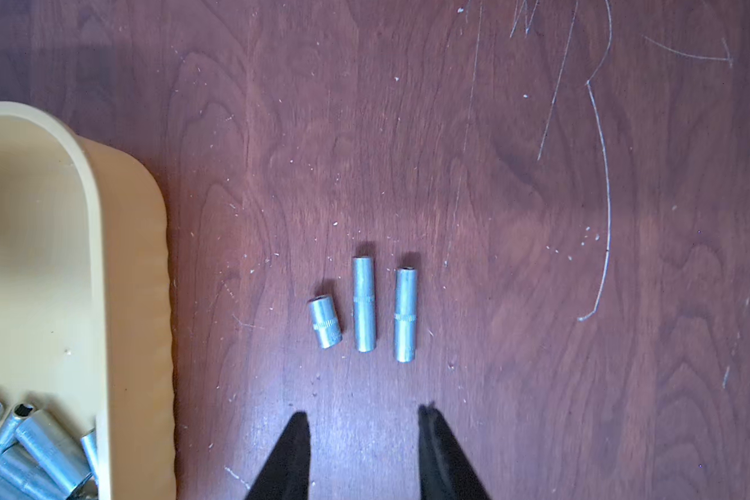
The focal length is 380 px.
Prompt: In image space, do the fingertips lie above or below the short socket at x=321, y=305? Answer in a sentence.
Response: In the photo, the fingertips are below the short socket at x=321, y=305.

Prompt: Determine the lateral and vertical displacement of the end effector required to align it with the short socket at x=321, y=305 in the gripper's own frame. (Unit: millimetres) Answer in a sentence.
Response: The gripper should go 28 mm left and 38 mm down.

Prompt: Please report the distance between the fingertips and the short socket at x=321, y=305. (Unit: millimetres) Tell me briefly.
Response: Approximately 107 mm.

